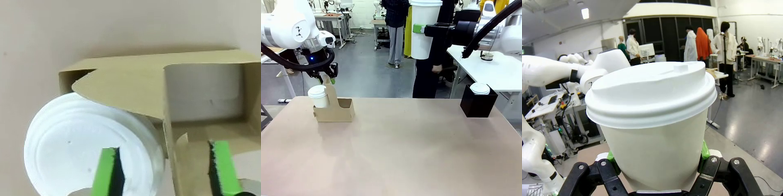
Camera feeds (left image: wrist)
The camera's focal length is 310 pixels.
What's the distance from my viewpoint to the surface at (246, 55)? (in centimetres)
Its depth is about 29.1 cm.
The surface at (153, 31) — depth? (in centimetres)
Somewhere near 33.1 cm.
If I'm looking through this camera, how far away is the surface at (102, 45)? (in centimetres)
The depth is 33.8 cm.
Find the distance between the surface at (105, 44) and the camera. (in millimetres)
338 mm, roughly.
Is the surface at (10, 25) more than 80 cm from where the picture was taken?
No
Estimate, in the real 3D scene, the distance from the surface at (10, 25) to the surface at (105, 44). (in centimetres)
I'd say 11.7 cm.
